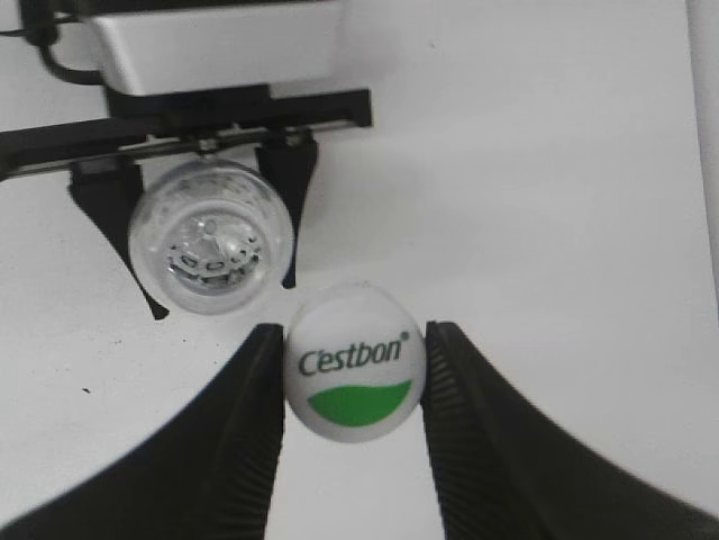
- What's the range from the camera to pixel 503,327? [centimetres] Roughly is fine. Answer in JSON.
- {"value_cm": 25}
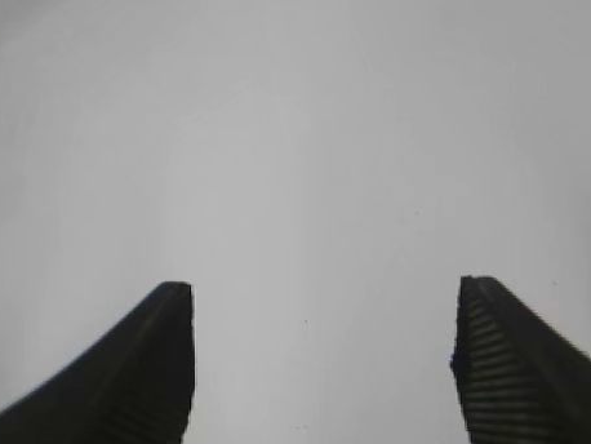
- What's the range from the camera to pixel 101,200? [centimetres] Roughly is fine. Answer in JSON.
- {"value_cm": 38}
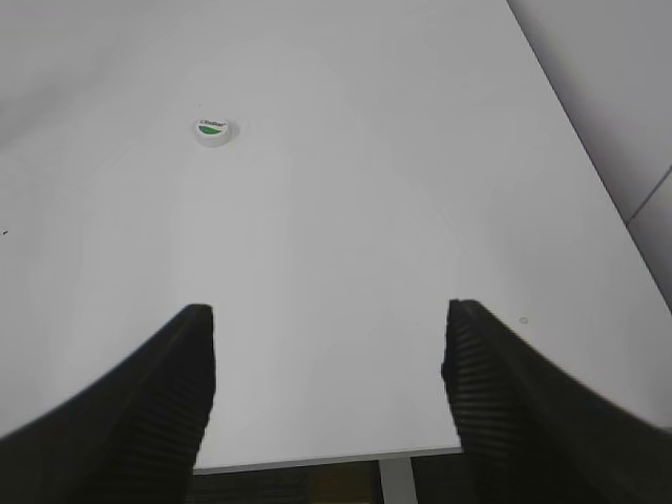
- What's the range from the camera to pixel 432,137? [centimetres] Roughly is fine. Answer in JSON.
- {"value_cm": 44}
